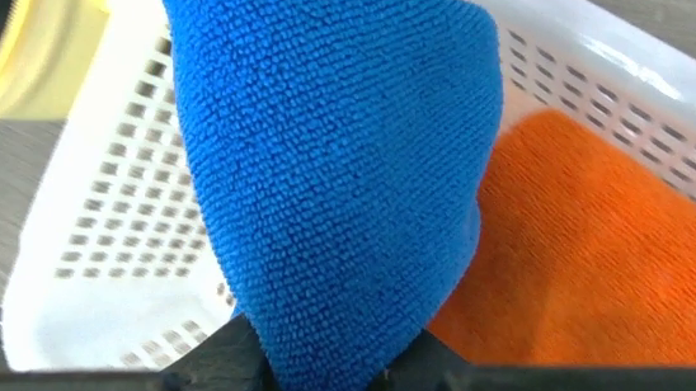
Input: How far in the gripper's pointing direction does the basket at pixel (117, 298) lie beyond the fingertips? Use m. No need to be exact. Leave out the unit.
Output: 0.07
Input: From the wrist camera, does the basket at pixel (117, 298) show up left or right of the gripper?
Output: left
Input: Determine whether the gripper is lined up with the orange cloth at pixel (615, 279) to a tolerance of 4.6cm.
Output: No.
